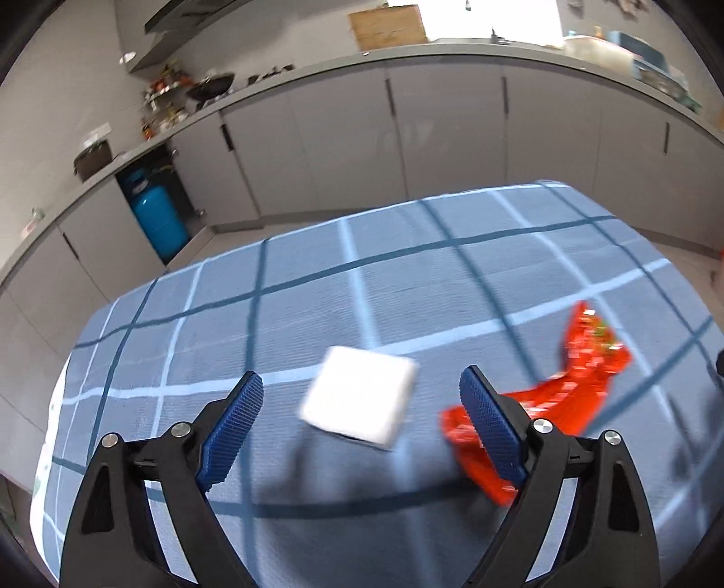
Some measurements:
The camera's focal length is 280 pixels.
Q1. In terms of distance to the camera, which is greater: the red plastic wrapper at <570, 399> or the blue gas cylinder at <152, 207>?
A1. blue gas cylinder

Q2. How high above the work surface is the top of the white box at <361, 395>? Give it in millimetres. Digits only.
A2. 28

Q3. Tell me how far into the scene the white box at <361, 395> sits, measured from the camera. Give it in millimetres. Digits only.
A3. 151

